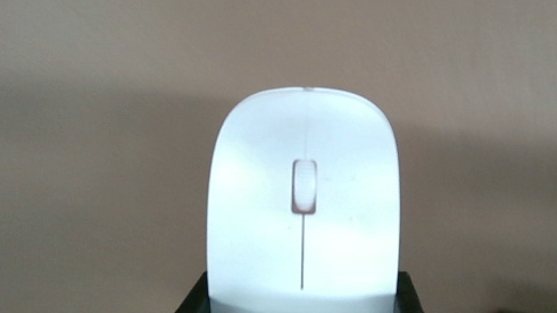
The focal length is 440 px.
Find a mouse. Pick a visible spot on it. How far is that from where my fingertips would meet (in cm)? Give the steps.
Where the fingertips would meet: at (305, 310), depth ≈ 16.4 cm
Mouse: at (302, 219), depth ≈ 13.3 cm
Forward = object depth − fingertip depth = 13.3 − 16.4 = -3.1 cm
Right of the fingertips ≈ 0.1 cm
Down from the fingertips ≈ -4.0 cm
Straight-line distance = √(forward² + right² + down²) = √((-3.1)² + 0.1² + (-4.0)²) = 5.1 cm
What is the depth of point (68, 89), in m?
0.223
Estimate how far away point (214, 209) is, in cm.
13.3
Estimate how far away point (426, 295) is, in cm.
24.4
